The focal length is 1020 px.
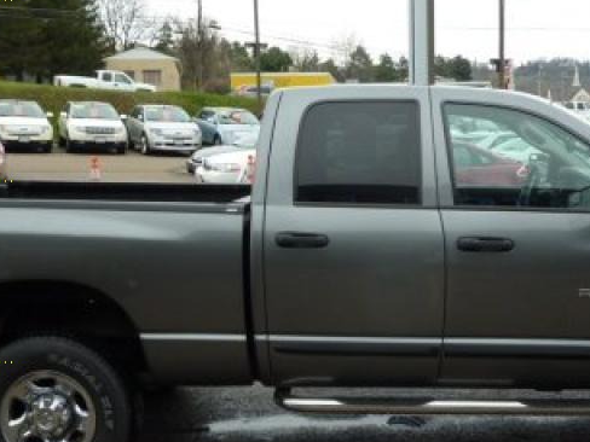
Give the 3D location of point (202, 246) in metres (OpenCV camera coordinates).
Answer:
(-0.41, 0.11, 4.54)

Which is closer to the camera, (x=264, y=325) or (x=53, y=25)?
(x=264, y=325)

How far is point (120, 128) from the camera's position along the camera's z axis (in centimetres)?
3299

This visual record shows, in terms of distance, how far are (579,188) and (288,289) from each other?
1389mm

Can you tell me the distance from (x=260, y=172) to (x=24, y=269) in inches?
44.4

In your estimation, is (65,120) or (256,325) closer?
(256,325)

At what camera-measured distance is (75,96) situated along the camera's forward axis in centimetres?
4978

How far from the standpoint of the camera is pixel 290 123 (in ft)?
15.5

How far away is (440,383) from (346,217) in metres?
0.88

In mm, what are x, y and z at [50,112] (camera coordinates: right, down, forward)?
(-11461, -5094, 48948)

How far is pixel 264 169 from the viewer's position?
15.2 feet

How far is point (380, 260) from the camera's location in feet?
14.6

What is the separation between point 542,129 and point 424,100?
1.82 ft

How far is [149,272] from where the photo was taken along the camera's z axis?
4.57 m

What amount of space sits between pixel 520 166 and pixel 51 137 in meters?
29.4

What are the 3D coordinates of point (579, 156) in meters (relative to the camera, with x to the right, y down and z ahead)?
(1.30, -0.29, 4.54)

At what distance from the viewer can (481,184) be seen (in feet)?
14.9

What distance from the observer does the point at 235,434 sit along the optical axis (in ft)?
18.6

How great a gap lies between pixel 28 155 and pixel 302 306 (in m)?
29.1

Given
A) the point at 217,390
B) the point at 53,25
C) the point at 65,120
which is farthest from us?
the point at 53,25

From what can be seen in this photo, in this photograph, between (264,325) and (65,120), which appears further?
(65,120)

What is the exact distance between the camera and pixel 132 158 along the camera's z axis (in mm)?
32495

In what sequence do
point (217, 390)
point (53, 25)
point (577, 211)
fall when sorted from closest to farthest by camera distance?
point (577, 211)
point (217, 390)
point (53, 25)
